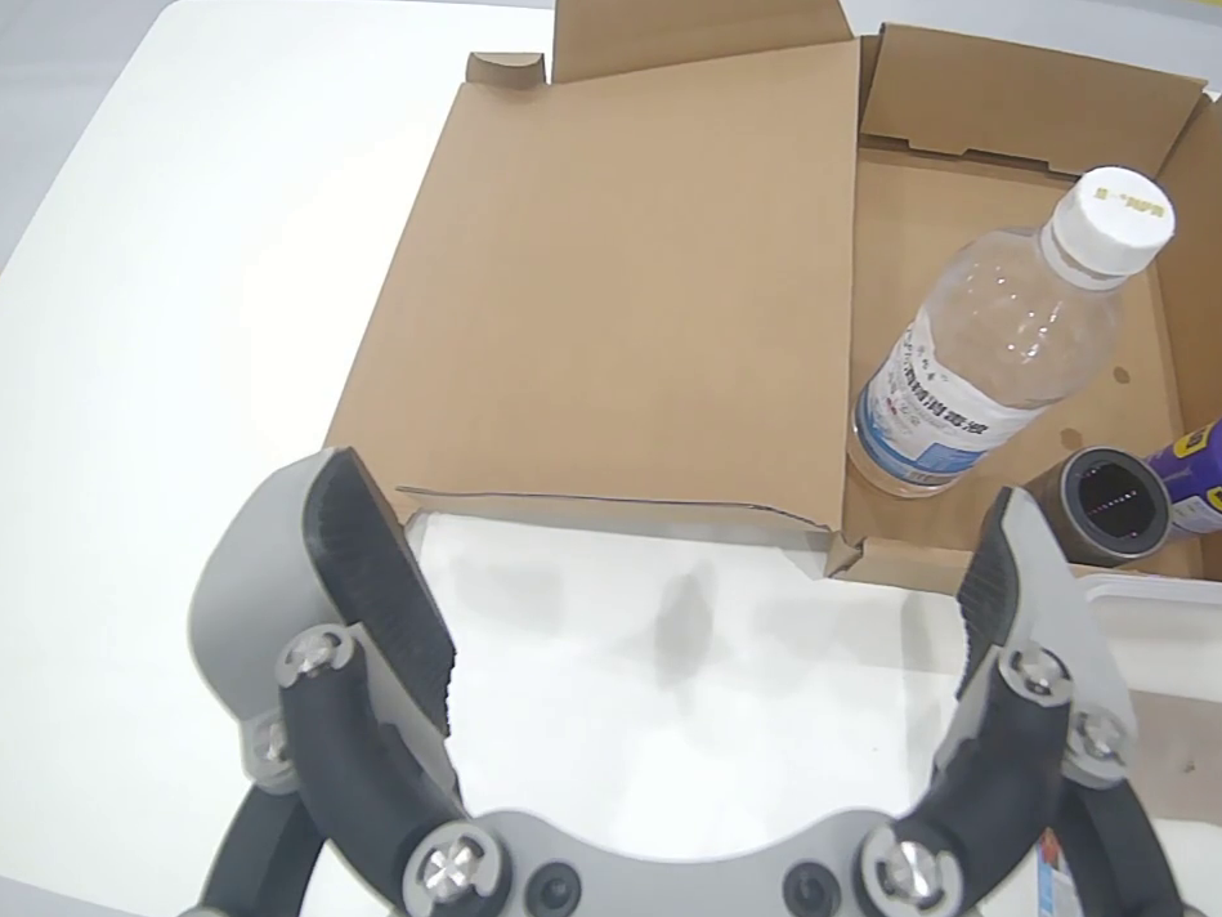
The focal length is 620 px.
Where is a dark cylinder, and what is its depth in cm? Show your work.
Location: (1102, 502)
Edges: (1075, 454), (1137, 559)
Size in pixels = √((1137 − 1075)² + (559 − 454)²) = 122 px
Physical size ≈ 4.9 cm
Distance from the camera = focal length × physical size ÷ size in pixels = 620 × 4.9 ÷ 122 = 24.9 cm
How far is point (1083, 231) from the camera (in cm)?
16.7
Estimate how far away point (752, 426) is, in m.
0.28
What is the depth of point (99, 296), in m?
0.37
